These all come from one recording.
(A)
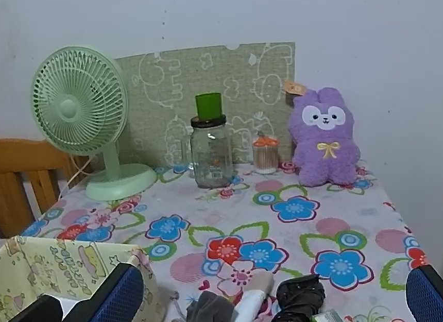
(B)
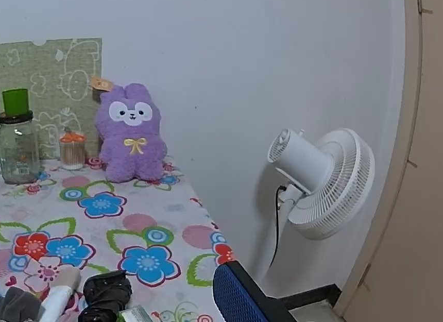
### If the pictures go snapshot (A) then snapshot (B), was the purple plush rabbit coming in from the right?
yes

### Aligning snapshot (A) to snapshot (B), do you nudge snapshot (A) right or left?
left

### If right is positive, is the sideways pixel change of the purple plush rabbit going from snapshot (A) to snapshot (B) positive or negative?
negative

